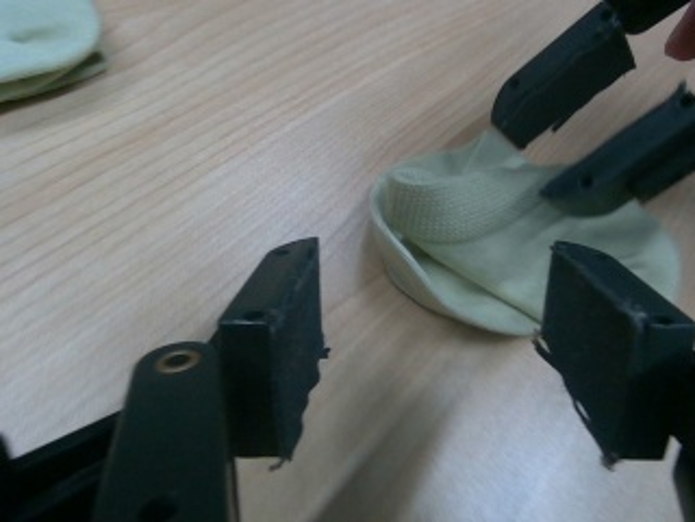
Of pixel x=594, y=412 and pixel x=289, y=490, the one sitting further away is pixel x=289, y=490.
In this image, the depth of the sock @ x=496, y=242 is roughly 0.132 m.
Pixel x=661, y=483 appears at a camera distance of 0.119 m.
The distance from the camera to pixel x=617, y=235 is 0.145 m.
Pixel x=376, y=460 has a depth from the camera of 0.114 m.
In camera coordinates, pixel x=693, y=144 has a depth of 0.106 m.
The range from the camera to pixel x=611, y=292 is 0.071 m.
